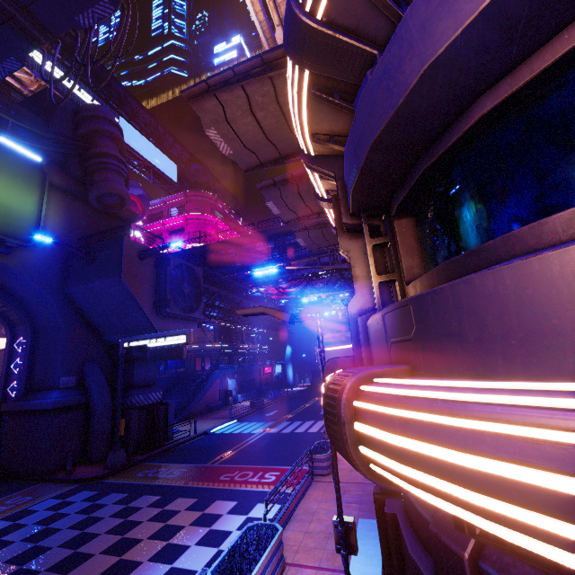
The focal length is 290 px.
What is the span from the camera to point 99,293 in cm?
1827

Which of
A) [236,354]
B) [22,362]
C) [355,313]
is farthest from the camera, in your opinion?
[236,354]

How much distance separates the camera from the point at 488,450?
4.20 feet

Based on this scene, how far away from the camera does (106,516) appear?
11.0 m

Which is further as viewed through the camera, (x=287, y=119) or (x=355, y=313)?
(x=287, y=119)

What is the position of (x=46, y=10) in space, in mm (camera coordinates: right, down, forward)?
(-7204, -8277, 8586)

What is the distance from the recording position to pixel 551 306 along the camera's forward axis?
4.95ft

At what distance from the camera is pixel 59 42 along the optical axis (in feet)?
31.3

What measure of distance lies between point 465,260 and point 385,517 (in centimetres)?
328

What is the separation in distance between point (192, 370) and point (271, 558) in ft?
140

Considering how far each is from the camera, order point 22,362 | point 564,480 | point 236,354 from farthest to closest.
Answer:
point 236,354
point 22,362
point 564,480

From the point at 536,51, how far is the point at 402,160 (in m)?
1.26

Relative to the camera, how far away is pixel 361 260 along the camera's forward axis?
472 cm

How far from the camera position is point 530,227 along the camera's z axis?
2.04 meters

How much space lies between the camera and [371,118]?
2996 millimetres

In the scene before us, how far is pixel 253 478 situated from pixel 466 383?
1472 centimetres

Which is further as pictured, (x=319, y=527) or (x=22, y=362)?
(x=22, y=362)

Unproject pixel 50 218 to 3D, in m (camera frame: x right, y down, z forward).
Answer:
(-15.41, -4.47, 18.72)

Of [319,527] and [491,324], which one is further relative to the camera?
[319,527]

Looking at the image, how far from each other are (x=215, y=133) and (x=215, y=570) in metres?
11.7

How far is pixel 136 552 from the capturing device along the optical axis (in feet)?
28.1

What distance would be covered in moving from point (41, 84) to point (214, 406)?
1747 inches

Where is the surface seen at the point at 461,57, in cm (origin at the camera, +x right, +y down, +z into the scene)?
(130, -172, 216)
